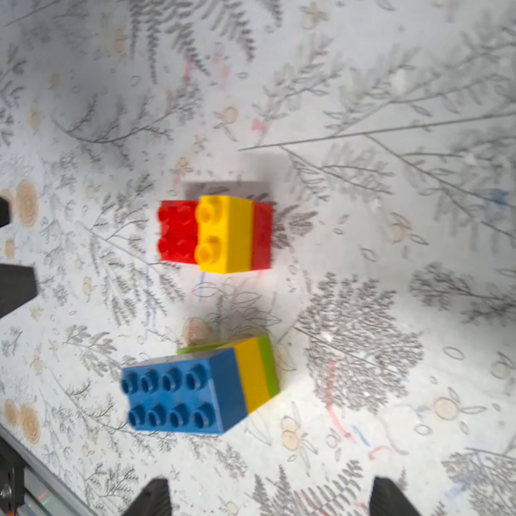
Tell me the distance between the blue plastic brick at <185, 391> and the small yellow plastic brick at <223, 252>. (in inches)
approx 2.4 inches
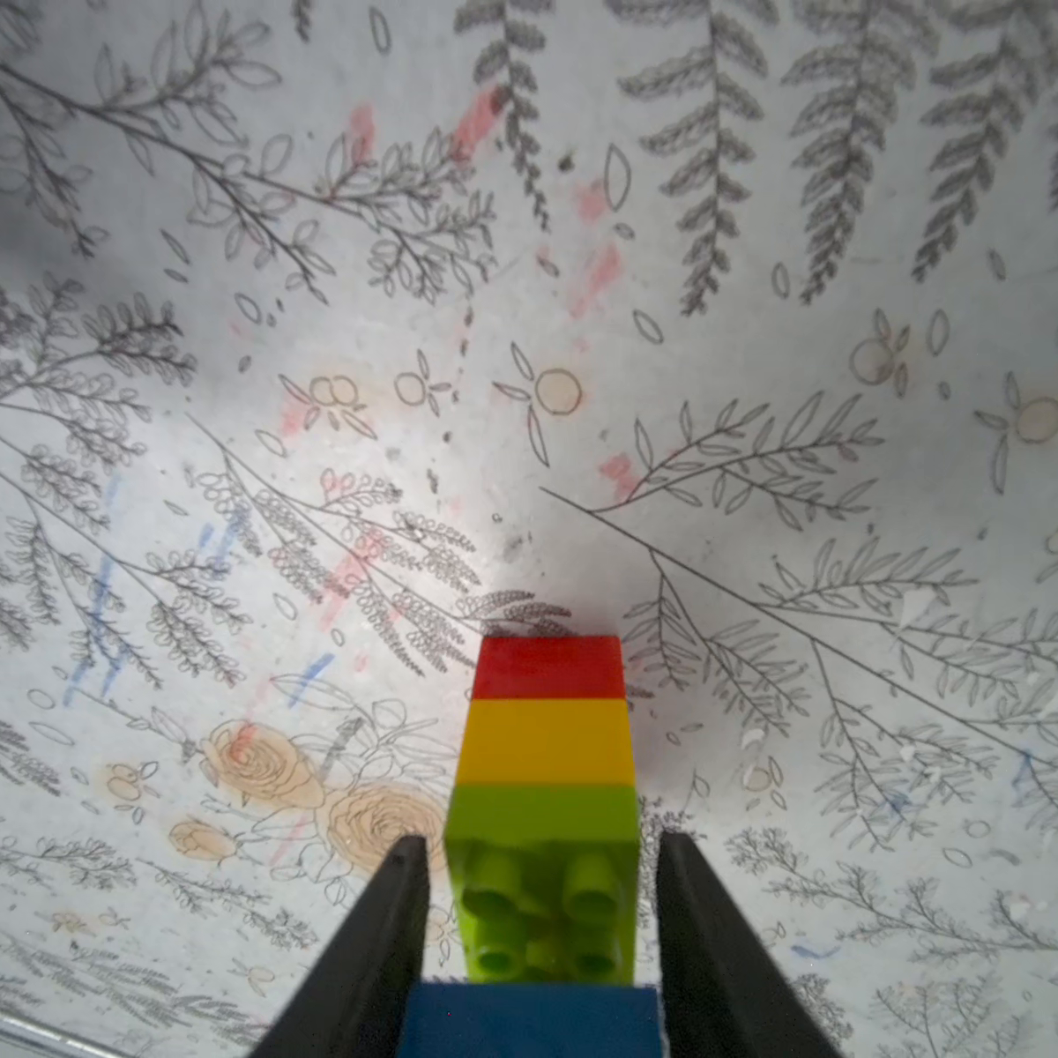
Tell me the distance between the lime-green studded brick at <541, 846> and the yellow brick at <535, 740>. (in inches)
approx 0.8 inches
